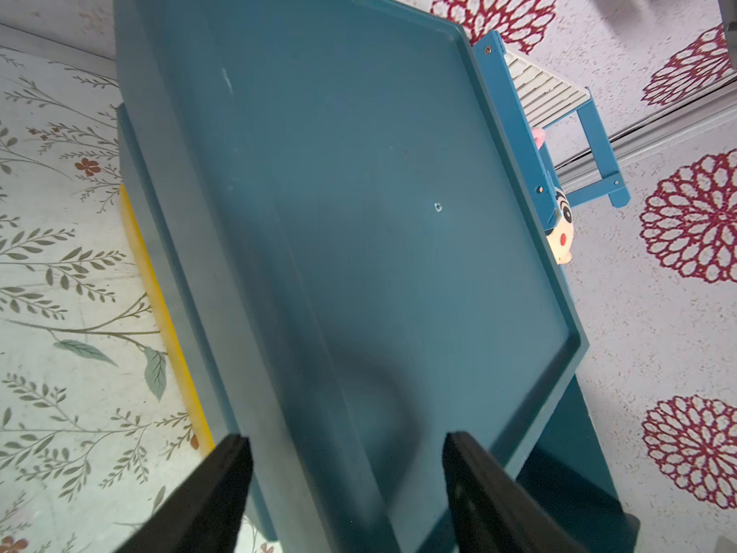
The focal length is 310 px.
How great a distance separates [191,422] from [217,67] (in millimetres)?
243

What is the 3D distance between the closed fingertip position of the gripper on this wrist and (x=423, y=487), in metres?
0.02

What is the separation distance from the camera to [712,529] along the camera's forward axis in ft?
1.92

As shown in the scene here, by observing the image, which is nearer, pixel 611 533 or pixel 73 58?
pixel 611 533

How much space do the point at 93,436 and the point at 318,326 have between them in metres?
0.24

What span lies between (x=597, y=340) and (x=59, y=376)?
0.88 metres

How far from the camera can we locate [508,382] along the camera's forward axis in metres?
0.14

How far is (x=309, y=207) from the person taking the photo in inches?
3.86

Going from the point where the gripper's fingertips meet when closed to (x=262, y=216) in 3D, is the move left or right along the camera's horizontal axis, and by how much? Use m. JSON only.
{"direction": "left", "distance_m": 0.024}

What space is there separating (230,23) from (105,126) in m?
0.25

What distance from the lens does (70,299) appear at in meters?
0.22

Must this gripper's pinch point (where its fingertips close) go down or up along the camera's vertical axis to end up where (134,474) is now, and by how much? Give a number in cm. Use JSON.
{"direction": "down", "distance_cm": 8.4}

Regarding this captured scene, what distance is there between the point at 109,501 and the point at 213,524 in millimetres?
227

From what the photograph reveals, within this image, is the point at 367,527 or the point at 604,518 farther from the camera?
the point at 604,518

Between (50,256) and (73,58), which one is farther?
(73,58)

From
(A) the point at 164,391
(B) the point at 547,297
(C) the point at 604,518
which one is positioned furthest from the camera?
(A) the point at 164,391

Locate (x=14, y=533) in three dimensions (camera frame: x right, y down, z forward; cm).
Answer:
(-21.4, 14.6, 17.7)

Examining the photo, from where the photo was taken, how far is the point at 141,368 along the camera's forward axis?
9.22 inches

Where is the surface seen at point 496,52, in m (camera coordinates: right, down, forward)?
(0.112, -0.185, 0.276)

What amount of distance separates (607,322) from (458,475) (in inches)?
30.97

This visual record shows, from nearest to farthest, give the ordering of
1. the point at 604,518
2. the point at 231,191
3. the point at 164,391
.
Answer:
the point at 231,191 < the point at 604,518 < the point at 164,391

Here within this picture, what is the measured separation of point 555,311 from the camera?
185 mm

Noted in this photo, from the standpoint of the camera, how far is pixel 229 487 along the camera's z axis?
0.237ft

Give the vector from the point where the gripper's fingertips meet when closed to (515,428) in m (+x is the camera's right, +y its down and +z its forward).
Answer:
(0.065, 0.010, 0.036)

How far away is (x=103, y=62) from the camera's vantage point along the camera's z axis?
0.883 feet

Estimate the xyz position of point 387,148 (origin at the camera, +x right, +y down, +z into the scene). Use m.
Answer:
(0.007, -0.050, 0.130)

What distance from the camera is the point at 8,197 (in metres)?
0.21
